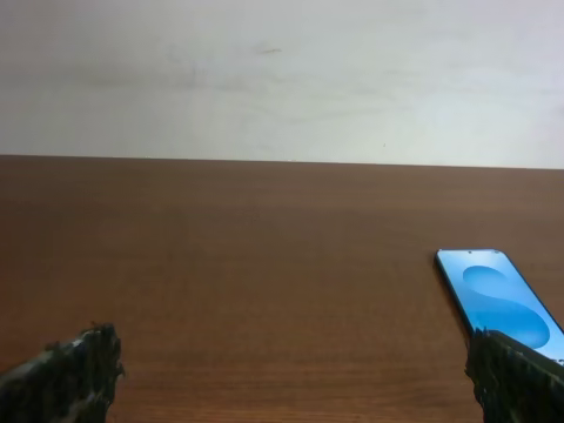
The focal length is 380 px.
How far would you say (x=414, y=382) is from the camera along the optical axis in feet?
0.901

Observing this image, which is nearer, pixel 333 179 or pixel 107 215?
pixel 107 215

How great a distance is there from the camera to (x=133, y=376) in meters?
0.284

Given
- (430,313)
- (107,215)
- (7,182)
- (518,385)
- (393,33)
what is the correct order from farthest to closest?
(7,182)
(393,33)
(107,215)
(430,313)
(518,385)

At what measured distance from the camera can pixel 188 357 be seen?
297 mm

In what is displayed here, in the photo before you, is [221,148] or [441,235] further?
[221,148]

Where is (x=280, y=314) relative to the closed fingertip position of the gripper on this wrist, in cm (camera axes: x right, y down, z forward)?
(-0.5, 5.7, 24.2)

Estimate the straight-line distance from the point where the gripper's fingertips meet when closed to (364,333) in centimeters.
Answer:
24.1

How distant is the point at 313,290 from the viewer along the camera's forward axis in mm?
362

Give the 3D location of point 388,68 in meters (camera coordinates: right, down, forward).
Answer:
(0.155, -0.208, 0.548)

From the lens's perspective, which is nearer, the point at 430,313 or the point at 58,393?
the point at 58,393

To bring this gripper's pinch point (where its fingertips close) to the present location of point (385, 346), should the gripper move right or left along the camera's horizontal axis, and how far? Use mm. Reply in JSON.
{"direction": "right", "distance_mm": 80}

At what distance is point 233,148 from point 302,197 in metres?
0.171

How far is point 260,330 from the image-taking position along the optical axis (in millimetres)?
321

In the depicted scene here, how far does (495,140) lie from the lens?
1.937 feet

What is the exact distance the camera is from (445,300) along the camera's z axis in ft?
1.143

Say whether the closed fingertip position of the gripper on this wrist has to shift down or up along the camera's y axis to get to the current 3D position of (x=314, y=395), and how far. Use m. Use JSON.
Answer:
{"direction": "down", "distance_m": 0.096}

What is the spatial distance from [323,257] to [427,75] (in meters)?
0.332

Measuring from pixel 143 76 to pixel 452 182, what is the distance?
48.8 cm

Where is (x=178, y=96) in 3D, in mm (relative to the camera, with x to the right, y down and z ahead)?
(-157, -174, 588)

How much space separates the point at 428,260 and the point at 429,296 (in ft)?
0.188

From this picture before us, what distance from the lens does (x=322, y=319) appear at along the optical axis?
331mm

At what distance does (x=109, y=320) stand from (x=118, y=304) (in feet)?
0.059

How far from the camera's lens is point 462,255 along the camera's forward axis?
391 mm

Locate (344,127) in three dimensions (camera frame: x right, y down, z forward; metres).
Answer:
(0.100, -0.132, 0.596)

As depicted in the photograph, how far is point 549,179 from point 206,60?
0.556 m

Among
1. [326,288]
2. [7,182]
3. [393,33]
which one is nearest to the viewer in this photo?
[326,288]
